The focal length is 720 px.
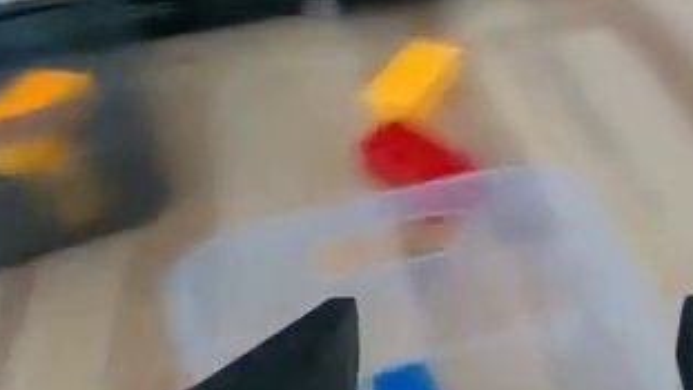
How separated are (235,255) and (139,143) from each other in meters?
0.14

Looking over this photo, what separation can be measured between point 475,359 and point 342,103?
0.704ft

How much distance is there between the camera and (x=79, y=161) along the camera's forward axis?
35.9cm

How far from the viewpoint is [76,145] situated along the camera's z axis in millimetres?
354

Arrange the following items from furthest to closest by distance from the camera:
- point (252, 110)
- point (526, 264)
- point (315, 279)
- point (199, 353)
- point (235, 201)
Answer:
point (252, 110) > point (235, 201) > point (526, 264) > point (315, 279) > point (199, 353)

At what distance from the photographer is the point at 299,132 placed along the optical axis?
0.44 metres

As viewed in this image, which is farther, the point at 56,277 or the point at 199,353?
the point at 56,277

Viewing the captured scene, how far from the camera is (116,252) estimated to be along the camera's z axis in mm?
379

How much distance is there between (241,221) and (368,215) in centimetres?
14.2

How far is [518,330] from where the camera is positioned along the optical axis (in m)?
0.29

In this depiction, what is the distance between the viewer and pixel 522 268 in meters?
0.32

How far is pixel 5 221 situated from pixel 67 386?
0.09 m

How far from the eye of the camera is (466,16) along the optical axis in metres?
0.52

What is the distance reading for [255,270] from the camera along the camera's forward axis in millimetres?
257

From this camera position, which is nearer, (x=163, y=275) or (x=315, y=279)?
(x=315, y=279)

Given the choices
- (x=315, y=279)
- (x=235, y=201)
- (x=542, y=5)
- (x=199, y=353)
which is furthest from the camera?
(x=542, y=5)

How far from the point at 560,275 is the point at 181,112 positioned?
0.27 m

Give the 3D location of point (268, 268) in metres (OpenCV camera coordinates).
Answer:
(-0.026, 0.026, 0.259)

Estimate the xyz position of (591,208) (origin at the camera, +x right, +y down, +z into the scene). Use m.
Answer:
(0.122, 0.007, 0.344)

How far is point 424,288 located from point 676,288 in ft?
0.36

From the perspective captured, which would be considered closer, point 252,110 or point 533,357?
point 533,357

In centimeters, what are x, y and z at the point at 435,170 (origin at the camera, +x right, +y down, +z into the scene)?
(4.6, -1.2, 36.1)

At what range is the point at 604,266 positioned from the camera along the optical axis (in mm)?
314
